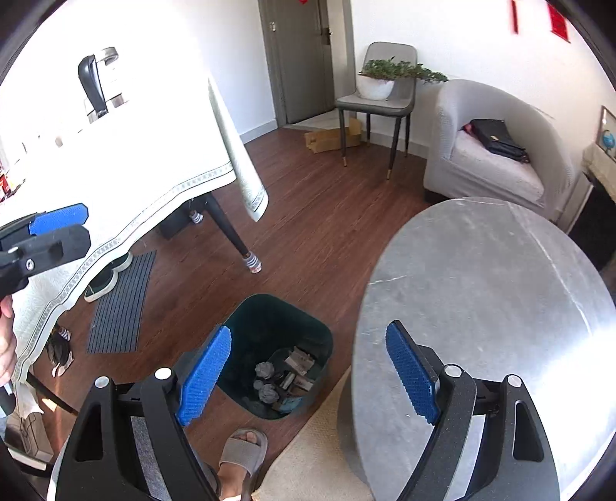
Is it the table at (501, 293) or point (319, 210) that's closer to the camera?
The table at (501, 293)
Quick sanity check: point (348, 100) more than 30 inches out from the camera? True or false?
True
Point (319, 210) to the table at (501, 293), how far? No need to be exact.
39 inches
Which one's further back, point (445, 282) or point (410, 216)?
Point (410, 216)
